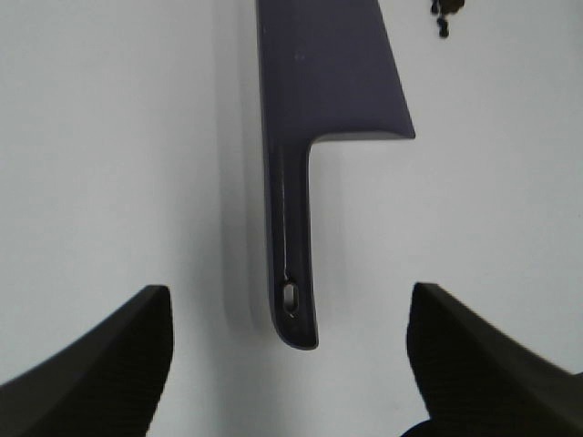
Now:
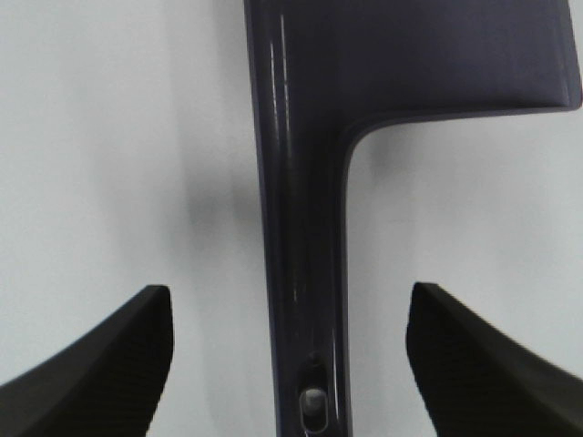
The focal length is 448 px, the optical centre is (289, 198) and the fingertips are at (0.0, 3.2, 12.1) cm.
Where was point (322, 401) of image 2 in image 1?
[295, 291]
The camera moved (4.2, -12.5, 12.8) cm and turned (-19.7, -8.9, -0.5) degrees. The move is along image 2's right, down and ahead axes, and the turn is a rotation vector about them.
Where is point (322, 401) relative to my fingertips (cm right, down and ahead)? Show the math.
Same point in image 1: (295, 291)
Lens distortion: small
Corrected for the turn = (295, 291) rotated by (19.7, 8.9, 0.5) degrees = (365, 136)
Shift in y = 136 - 401 = -265 px
Pixels from centre = 136 - 198 = -62 px
Depth = (focal length × move down - pixels from centre × move ahead) / shift = (448 × (-12.5) - (-62) × 12.8) / (-265) = (-5600 - (-793.6)) / (-265) = -4806.4 / (-265) = 18.1 cm
Right of the camera = (x - centre x) × depth / focal length = (322 - 289) × 18.1 / 448 = 1.3 cm
Down from the camera = (y - centre y) × depth / focal length = (401 - 198) × 18.1 / 448 = 8.2 cm
Offset = (right, down, depth) - fingertips = (1.3, 8.2, 18.1) - (0.0, 3.2, 12.1) = (1.3, 5.0, 6.0) cm
Between the fingers? no
